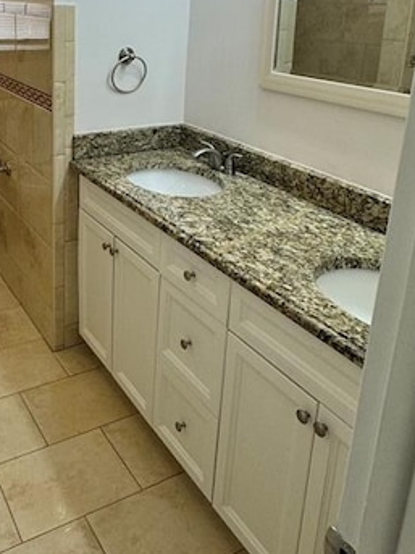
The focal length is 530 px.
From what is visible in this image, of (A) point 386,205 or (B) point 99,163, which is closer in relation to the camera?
(A) point 386,205

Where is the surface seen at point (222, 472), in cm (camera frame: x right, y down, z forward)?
(1, 52, 174)

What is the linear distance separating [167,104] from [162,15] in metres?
0.38

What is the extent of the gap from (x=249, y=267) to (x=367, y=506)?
79 cm

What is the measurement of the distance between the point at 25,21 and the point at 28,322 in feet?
4.67

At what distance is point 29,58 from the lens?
202 cm

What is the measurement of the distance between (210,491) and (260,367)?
524 millimetres

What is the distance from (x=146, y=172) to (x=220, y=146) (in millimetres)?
317

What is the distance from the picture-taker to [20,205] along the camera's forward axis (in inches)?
96.4

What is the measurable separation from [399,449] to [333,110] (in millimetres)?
1370

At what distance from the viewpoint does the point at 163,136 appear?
2286 mm

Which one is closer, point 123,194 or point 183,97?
point 123,194

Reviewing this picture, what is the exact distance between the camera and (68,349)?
247 centimetres

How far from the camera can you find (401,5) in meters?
1.53

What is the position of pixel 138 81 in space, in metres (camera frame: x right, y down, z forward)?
(-0.28, -0.81, 2.11)

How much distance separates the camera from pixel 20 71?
212cm

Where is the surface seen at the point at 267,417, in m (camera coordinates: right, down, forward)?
(0.12, 0.32, 1.53)

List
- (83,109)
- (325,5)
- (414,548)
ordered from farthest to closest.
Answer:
1. (83,109)
2. (325,5)
3. (414,548)

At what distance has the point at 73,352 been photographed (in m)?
2.46

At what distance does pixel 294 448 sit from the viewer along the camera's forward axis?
1467 mm

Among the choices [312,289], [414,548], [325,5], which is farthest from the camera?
[325,5]

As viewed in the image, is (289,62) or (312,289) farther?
(289,62)

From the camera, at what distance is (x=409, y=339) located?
0.58 meters
